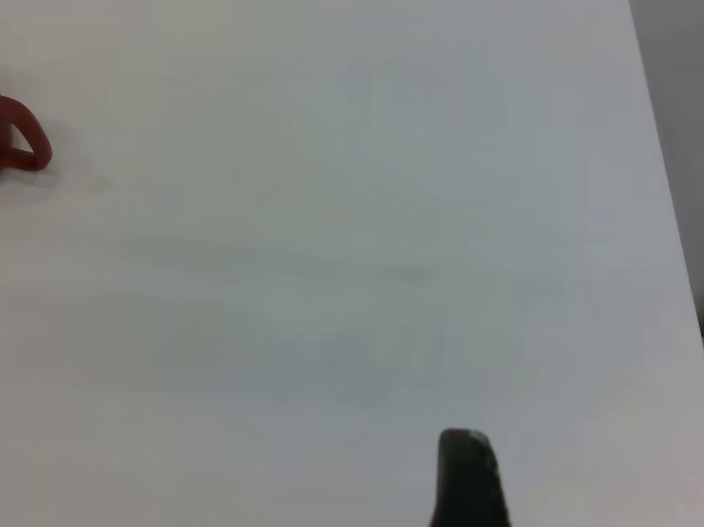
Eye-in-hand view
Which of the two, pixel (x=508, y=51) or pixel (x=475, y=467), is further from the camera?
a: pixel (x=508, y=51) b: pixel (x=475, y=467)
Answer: a
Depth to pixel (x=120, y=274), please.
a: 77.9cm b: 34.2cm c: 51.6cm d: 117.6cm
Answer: c
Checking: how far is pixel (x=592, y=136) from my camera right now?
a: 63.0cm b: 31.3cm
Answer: a
